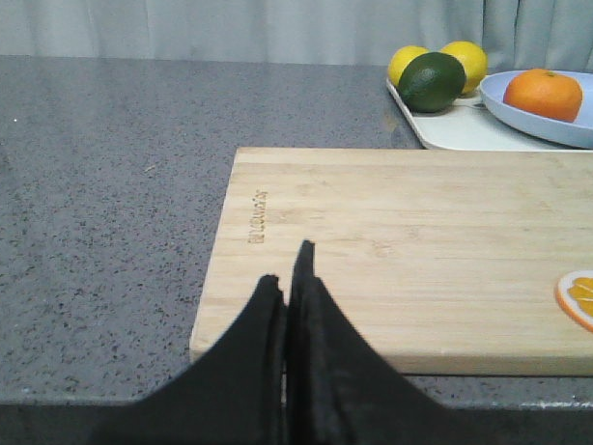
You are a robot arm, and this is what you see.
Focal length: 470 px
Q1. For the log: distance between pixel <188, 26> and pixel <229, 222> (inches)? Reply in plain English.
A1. It's about 20.7 inches.

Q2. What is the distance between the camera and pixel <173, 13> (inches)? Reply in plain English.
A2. Depth: 28.2 inches.

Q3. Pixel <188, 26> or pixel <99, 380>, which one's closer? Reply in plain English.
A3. Pixel <99, 380> is nearer.

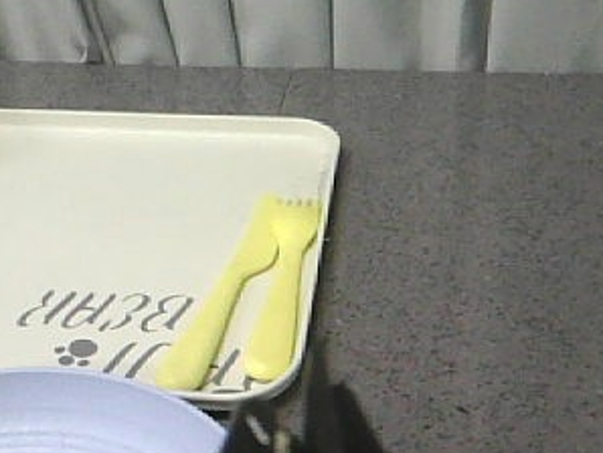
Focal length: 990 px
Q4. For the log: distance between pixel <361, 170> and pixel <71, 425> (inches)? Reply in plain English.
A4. It's about 10.5 inches.

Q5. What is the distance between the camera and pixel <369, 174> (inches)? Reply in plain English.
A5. Depth: 23.9 inches.

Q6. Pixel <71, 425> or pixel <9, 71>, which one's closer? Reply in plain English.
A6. Pixel <71, 425> is nearer.

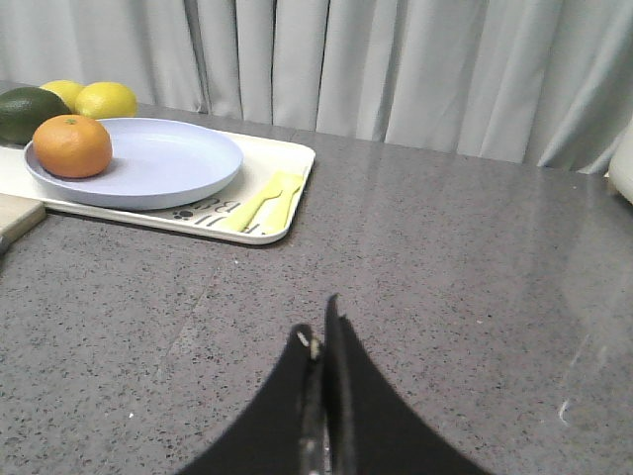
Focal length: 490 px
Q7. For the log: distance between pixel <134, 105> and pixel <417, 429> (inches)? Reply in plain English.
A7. It's about 26.2 inches.

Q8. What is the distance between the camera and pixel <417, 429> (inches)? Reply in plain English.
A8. Depth: 2.8 inches.

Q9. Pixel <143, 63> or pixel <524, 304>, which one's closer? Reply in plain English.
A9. Pixel <524, 304> is nearer.

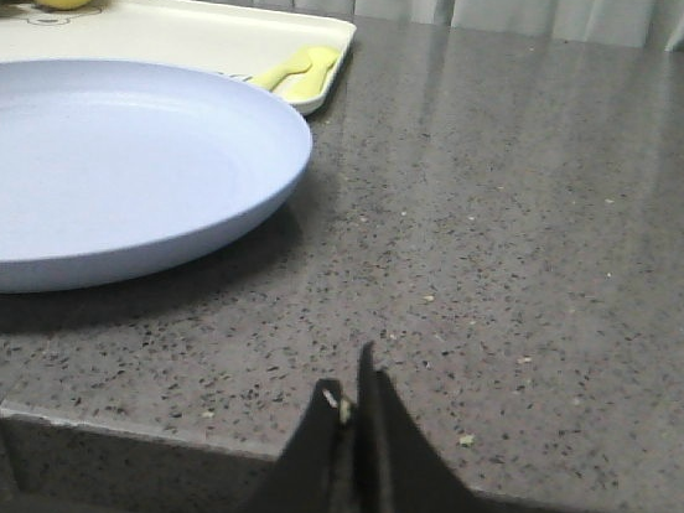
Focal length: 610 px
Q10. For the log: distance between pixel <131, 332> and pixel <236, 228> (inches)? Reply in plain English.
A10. It's about 2.1 inches.

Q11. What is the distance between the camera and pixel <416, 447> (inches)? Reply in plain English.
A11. Depth: 3.4 inches.

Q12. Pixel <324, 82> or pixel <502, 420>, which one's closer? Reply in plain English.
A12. Pixel <502, 420> is nearer.

